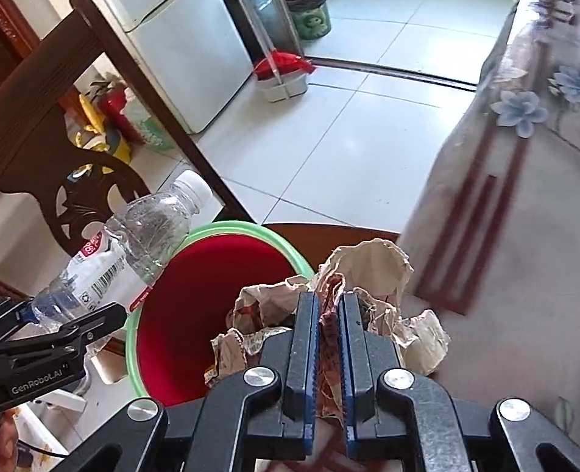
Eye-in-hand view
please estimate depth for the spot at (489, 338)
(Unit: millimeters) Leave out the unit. 220
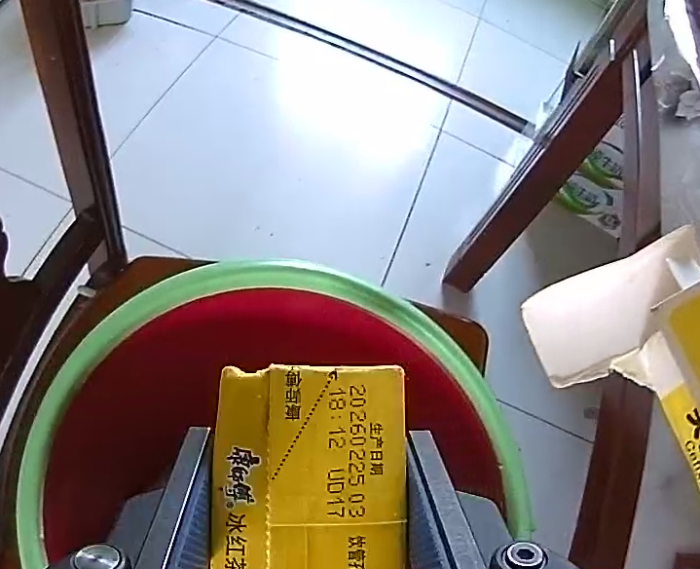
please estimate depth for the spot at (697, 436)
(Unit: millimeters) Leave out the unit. 148
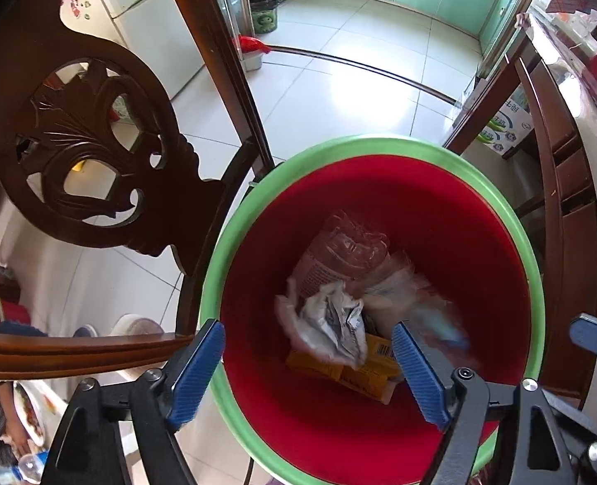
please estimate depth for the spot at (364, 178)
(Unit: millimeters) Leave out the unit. 171
